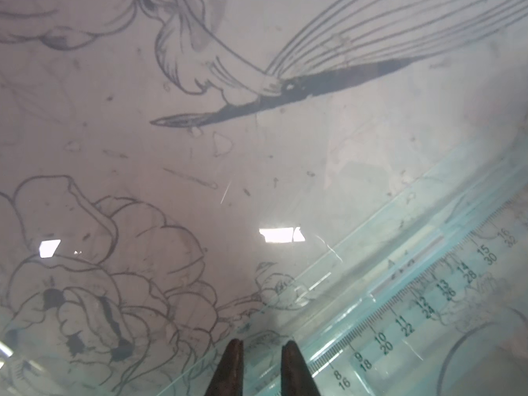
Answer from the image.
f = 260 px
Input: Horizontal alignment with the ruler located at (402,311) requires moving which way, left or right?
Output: right
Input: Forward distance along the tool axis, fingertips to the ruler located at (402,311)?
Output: 0.012m
